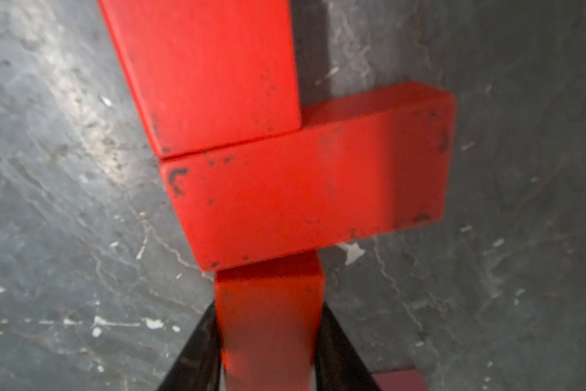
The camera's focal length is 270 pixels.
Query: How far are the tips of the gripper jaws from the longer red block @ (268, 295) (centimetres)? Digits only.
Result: 2.8
